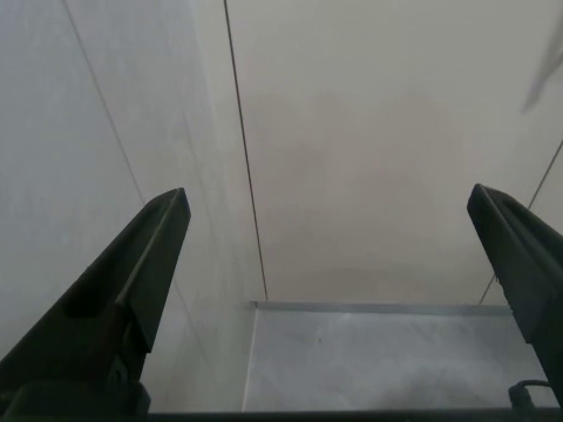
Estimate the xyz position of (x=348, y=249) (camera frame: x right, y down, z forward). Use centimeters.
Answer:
(10.5, 5.9, 58.8)

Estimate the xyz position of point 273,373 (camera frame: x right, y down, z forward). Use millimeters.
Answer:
(-14, 309, 722)

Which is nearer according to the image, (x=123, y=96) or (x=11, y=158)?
(x=11, y=158)

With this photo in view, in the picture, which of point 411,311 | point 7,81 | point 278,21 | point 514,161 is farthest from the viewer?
point 411,311

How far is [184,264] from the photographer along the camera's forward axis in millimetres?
362

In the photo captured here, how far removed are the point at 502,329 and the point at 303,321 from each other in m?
0.41

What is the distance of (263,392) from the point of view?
70.0 cm

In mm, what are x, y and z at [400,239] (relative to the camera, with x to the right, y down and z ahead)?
(182, 44, 571)

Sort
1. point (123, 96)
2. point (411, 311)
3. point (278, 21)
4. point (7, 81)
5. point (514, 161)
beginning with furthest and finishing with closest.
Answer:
point (411, 311) > point (514, 161) > point (278, 21) > point (123, 96) > point (7, 81)

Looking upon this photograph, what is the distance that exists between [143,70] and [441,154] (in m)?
0.36

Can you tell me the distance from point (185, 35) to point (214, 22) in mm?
50

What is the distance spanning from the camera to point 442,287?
2.137ft

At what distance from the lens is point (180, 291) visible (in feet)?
1.16

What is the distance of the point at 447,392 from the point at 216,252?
1.717 feet

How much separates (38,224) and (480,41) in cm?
40.8

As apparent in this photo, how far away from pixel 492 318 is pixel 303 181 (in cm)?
55.2

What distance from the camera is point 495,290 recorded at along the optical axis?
0.65 metres

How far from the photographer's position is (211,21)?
0.37 metres

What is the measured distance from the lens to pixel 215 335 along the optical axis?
0.48 meters

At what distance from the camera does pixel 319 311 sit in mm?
802

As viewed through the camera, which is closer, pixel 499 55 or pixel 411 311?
pixel 499 55

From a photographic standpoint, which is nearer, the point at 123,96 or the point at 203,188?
the point at 123,96

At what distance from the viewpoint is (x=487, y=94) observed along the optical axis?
1.348 feet
